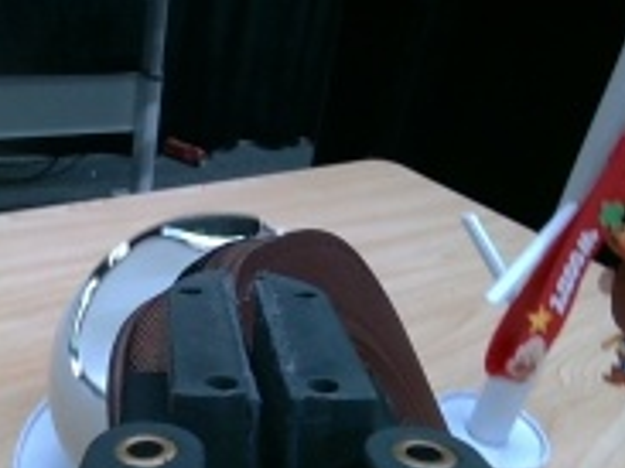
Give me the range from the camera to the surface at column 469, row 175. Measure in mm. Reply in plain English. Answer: The depth of the surface at column 469, row 175 is 1528 mm.
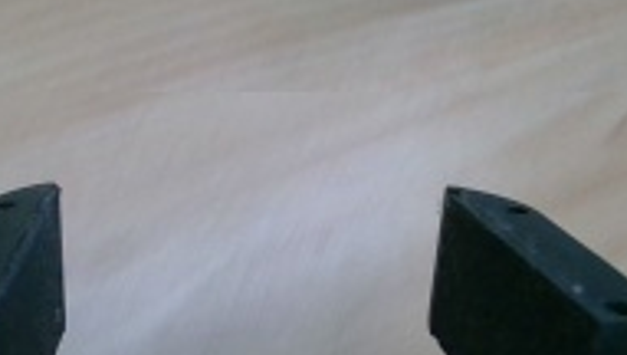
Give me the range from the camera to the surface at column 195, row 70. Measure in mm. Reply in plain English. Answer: The depth of the surface at column 195, row 70 is 185 mm.
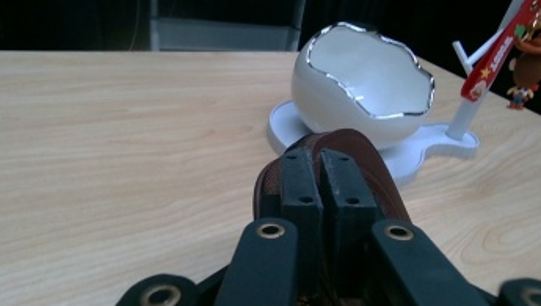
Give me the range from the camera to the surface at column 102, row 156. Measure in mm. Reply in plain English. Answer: The depth of the surface at column 102, row 156 is 292 mm.
